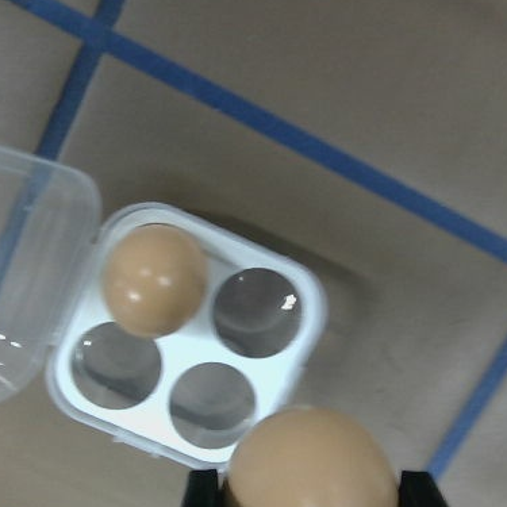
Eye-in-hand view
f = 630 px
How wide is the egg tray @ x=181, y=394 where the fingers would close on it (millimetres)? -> 100 millimetres
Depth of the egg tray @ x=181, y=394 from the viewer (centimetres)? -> 28.3 centimetres
